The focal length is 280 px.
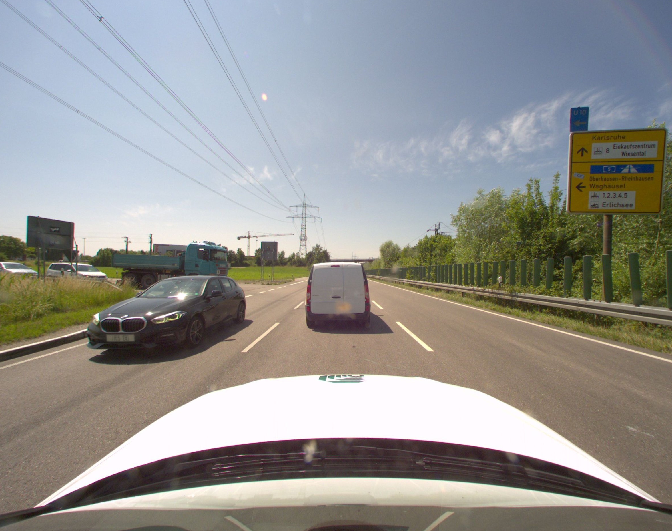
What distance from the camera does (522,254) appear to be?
45.8ft

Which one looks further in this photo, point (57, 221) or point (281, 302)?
point (57, 221)

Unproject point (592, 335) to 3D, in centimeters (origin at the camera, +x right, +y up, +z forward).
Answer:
(589, -159, 630)

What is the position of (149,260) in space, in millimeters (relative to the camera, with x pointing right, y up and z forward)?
(-12987, 311, 19410)

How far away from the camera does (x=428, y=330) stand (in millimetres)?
6910

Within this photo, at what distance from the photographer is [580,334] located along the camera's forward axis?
6422 mm

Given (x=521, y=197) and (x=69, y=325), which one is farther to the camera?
(x=521, y=197)

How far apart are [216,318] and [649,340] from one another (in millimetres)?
9296

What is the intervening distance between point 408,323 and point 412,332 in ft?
3.47

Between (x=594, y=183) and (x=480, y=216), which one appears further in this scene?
(x=480, y=216)

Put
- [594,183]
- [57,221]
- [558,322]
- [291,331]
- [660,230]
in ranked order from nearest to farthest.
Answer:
[291,331]
[558,322]
[594,183]
[660,230]
[57,221]

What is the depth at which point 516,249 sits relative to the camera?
1466 cm

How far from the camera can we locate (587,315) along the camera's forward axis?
24.6 ft

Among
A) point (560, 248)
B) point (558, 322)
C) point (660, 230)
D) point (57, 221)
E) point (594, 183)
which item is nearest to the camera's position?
point (558, 322)

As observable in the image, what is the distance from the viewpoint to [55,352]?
5451mm

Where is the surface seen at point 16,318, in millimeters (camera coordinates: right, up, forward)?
(-8559, -1413, 7442)

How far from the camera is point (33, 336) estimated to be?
6000 mm

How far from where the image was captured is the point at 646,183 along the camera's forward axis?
8.25 meters

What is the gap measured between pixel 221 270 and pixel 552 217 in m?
19.8

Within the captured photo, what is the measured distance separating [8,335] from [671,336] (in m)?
13.9

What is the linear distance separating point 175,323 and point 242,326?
185 centimetres

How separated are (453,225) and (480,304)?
9.68 meters

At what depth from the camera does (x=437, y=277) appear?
19.4 metres
